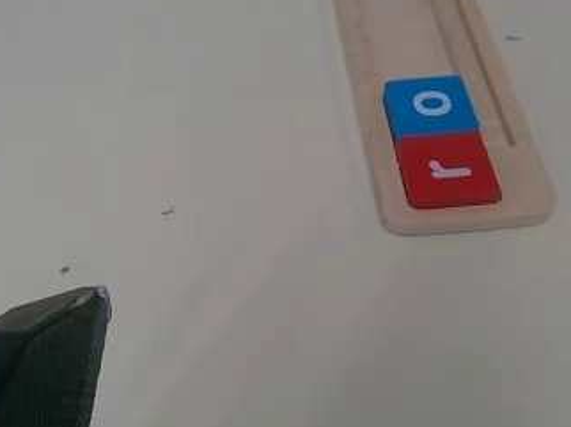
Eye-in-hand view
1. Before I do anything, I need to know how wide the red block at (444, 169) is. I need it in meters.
0.032 m
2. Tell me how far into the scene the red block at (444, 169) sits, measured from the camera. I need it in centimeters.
24.6 cm
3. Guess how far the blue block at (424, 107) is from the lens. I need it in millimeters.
264 mm
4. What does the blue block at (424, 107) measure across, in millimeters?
32 mm
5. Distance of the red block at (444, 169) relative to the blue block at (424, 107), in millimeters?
31 mm
